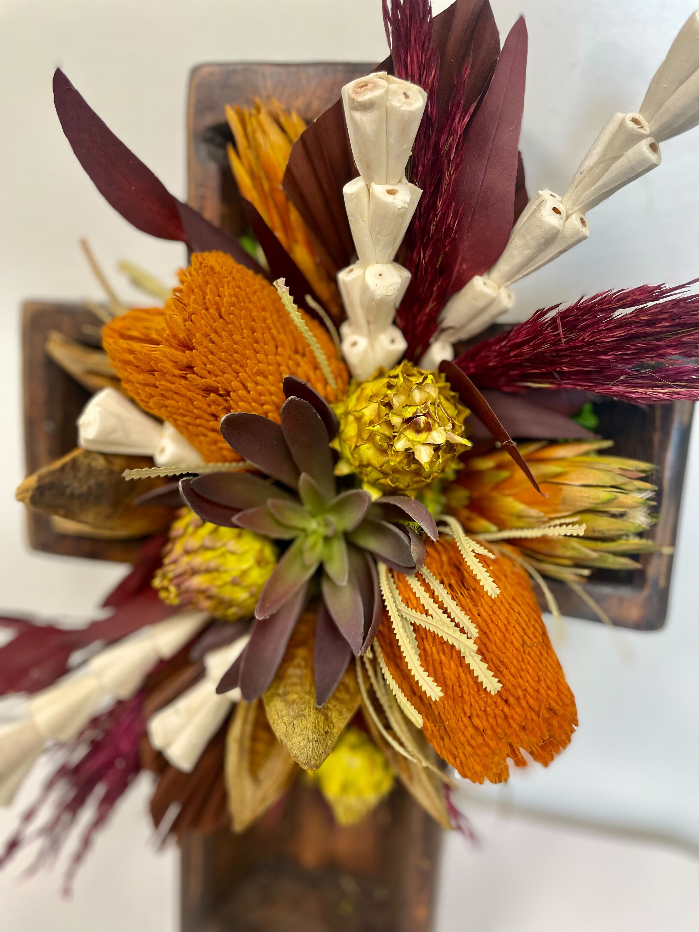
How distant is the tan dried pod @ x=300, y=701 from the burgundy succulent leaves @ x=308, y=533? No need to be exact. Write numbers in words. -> Three inches
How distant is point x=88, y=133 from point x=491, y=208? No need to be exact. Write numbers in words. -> Six inches
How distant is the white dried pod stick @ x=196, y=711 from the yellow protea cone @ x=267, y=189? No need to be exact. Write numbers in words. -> Ten inches
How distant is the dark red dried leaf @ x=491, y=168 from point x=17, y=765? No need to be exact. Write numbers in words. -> Fourteen inches
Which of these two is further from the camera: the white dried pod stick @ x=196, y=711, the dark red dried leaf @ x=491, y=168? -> The white dried pod stick
